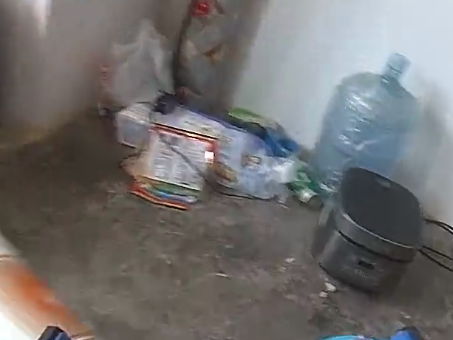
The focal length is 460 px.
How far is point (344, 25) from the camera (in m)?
1.328
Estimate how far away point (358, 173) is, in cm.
119.4
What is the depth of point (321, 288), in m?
1.117
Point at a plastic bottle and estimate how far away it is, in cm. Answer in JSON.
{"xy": [370, 118], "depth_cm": 121.1}
